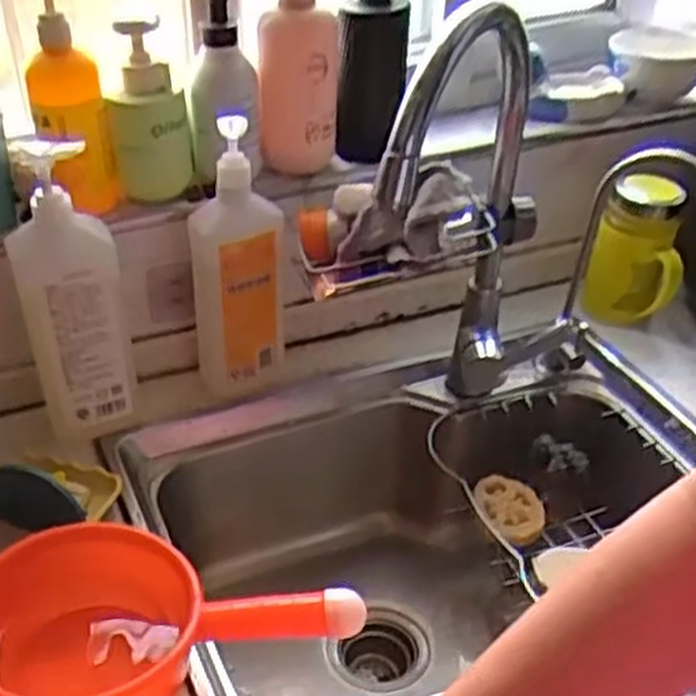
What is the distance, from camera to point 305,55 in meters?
0.913

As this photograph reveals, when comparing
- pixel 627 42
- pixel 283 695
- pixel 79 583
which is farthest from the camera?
pixel 627 42

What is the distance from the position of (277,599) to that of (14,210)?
0.497m

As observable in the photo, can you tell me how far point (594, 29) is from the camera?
1181 millimetres

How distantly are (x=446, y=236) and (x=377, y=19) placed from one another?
0.251m

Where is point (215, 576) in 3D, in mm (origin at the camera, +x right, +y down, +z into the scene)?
(-152, 264, 995)

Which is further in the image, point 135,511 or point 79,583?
point 135,511

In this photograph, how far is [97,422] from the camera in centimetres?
88.5

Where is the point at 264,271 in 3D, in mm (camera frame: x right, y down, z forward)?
(-84, -70, 900)

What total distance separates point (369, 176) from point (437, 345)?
20.4cm

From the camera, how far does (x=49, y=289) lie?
0.784 metres

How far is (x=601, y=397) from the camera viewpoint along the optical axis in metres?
1.021

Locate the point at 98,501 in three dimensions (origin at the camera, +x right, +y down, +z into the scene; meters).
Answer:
(-0.232, 0.143, 0.800)

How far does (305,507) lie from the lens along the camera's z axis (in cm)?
101.5

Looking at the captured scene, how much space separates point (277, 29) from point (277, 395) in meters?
0.348

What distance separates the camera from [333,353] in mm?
1047

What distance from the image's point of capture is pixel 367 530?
1.065 m

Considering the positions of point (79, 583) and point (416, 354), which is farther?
point (416, 354)

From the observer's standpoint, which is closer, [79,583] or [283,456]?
[79,583]

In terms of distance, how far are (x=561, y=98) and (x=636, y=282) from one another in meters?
0.230

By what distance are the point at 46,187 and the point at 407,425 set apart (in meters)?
0.467

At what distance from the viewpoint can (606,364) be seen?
1039 millimetres

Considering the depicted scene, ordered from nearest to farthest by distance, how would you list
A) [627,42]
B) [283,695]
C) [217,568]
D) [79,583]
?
1. [79,583]
2. [283,695]
3. [217,568]
4. [627,42]
